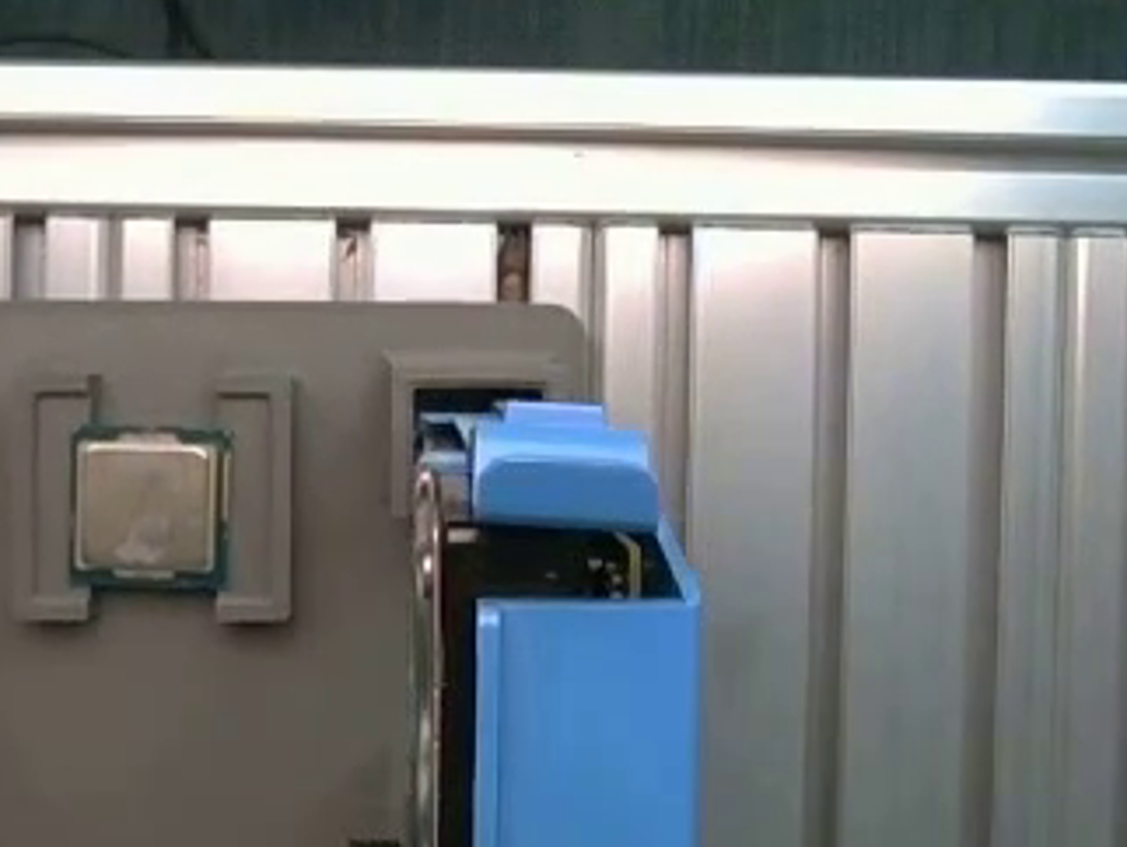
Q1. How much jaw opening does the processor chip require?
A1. around 1.4 in

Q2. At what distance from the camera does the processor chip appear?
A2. around 12.6 in

